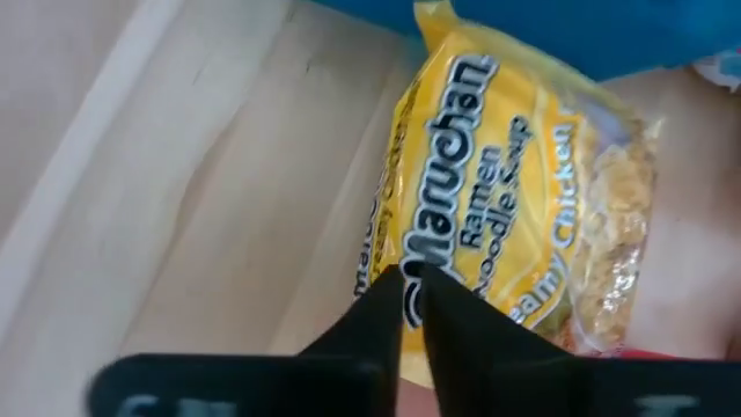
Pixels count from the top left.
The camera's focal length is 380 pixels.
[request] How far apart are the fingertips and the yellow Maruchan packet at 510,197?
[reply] About 1.7 inches.
